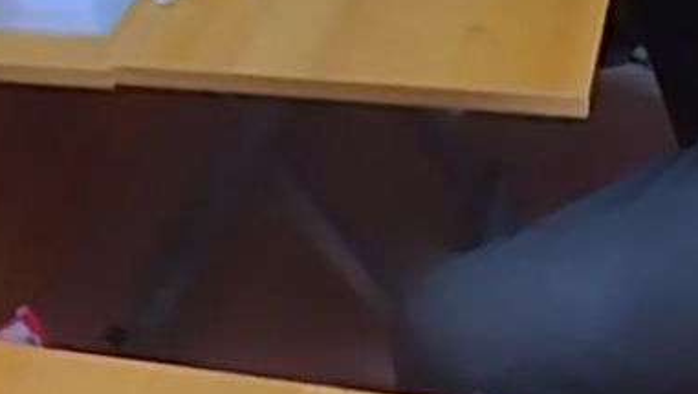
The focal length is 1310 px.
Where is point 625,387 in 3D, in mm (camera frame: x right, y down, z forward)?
(171, 118, 820)

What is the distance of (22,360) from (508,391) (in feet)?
1.004

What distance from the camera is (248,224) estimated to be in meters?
1.299

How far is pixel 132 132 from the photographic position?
121.2 centimetres

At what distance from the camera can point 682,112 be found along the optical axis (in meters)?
1.725

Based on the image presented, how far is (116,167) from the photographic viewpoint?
4.060 feet

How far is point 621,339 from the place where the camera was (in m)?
0.804

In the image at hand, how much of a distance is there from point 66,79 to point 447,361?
30.4cm

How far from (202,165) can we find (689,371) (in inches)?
22.66

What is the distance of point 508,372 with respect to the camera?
79.5 cm

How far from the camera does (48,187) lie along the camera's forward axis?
1.238 meters

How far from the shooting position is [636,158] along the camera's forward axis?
5.491ft

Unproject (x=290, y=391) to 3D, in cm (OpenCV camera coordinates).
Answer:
(-2.7, 8.7, 59.4)

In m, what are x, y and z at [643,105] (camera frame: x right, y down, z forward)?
(0.374, -0.117, 1.666)

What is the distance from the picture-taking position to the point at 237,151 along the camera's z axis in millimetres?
1247
